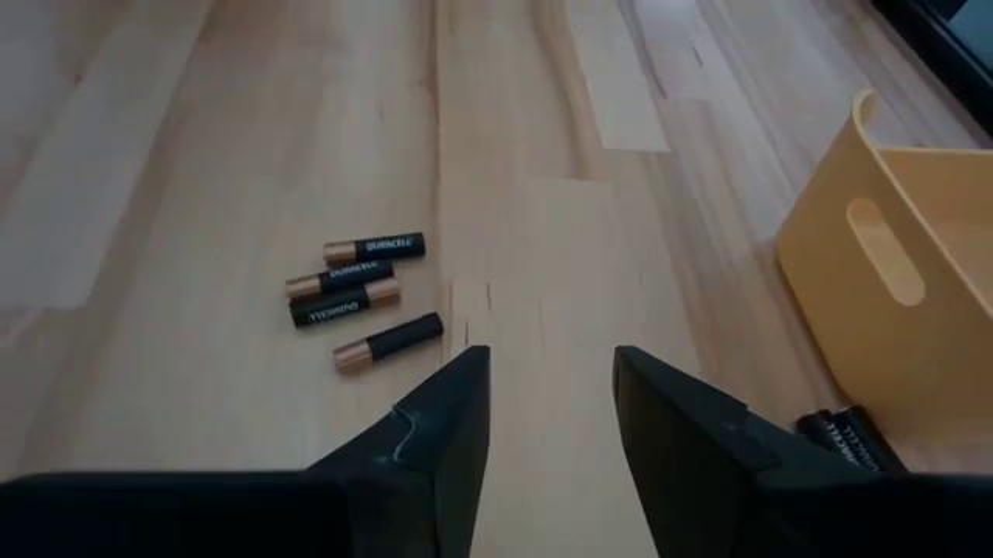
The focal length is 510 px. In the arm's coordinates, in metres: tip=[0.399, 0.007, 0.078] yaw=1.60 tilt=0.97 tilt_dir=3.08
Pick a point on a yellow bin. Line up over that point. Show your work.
Yellow bin: at (916, 279)
Spot straight below the gripper: (497, 472)
Gap right in the image: about 0.150 m
Gap up in the image: about 0.060 m
Image right, in the arm's axes = (cos(yaw), sin(yaw)) = (cos(1.60), sin(1.60)) = (-0.029, 1.000)
Image up, in the arm's axes = (-sin(yaw), cos(yaw)) = (-1.000, -0.029)
Move = gap right * image right + gap up * image up = 0.150 * (-0.029, 1.000) + 0.060 * (-1.000, -0.029) = (-0.064, 0.148) m
New position = tip + move = (0.399, 0.007) + (-0.064, 0.148) = (0.335, 0.155) m
Distance to move = sqrt((-0.064)^2 + 0.148^2) = 0.161 m
Lined up to begin with (within 0.02 m)? 0.161 >= 0.02, so no
